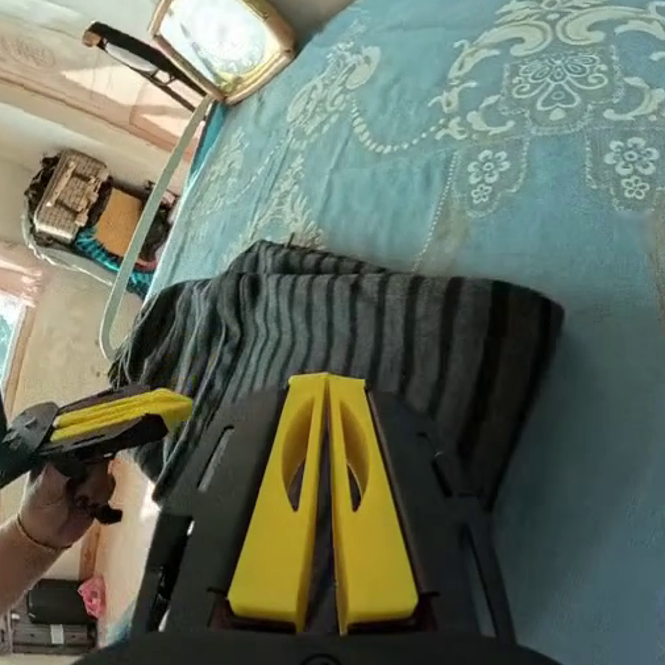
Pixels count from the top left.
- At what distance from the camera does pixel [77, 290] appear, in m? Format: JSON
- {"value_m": 2.754}
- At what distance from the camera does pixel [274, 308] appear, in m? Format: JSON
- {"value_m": 0.355}
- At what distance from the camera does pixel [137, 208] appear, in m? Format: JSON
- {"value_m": 2.431}
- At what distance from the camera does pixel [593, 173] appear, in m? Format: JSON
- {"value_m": 0.215}
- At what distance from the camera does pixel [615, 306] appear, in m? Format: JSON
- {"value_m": 0.182}
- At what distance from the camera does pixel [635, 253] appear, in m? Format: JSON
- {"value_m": 0.180}
